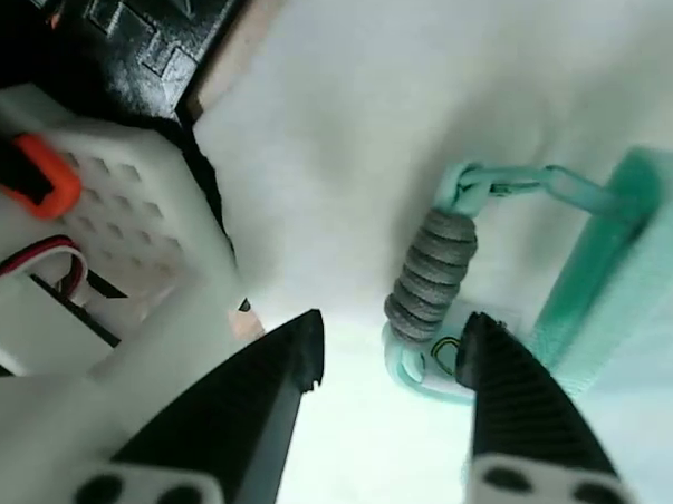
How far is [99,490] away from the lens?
7.3cm

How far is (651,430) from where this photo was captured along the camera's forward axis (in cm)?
18.8

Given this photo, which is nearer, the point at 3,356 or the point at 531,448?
the point at 531,448

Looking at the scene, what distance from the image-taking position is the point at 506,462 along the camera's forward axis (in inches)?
3.19

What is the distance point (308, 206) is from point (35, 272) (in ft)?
0.267

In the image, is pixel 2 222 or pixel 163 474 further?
pixel 2 222

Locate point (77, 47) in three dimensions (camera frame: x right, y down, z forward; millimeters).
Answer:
(-70, -56, 137)

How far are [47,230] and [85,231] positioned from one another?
1.0 centimetres

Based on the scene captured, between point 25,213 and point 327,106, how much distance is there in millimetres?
91

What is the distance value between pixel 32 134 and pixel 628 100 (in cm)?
15.9

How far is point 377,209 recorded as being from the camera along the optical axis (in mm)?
151

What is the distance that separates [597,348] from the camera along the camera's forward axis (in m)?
0.127

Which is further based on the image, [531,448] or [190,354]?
[190,354]

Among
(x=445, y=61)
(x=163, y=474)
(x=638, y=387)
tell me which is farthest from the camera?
(x=638, y=387)

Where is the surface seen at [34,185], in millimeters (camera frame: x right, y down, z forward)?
(-84, -18, 139)

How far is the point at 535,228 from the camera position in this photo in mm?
150

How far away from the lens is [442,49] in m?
0.127

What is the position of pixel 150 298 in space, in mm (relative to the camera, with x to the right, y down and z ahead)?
(-61, 15, 165)

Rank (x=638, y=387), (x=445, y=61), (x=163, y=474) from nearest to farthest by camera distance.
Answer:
(x=163, y=474)
(x=445, y=61)
(x=638, y=387)

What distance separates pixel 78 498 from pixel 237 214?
0.098 m

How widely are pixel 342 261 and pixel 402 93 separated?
5.6 cm

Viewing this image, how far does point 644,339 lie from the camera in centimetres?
16.8

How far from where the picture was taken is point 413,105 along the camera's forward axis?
134mm
